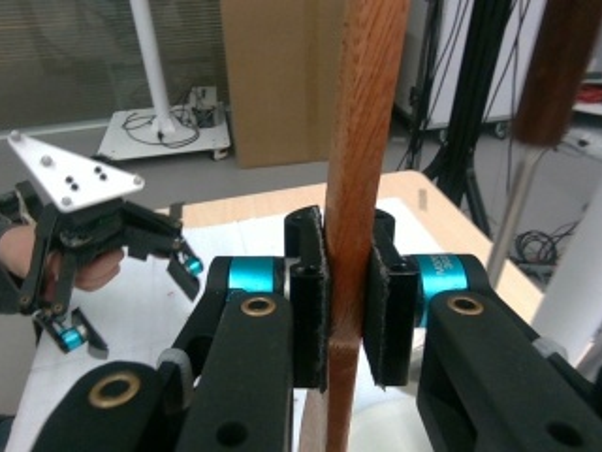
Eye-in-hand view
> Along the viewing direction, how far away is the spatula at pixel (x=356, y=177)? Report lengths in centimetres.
8.3 cm
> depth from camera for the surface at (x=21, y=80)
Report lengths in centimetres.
226.4 cm
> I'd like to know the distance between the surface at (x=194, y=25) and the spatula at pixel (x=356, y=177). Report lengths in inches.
98.4 in
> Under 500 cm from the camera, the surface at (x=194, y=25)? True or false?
true
